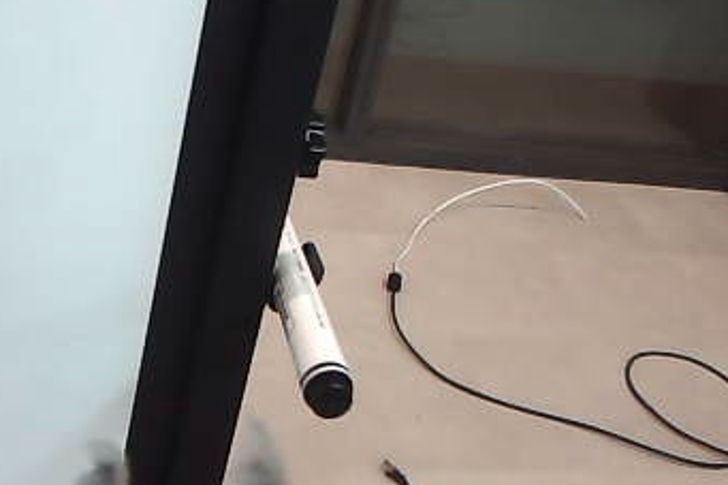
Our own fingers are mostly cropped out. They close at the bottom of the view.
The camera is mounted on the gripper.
distance, fingertips to the pen located at (308, 342) = 20 centimetres
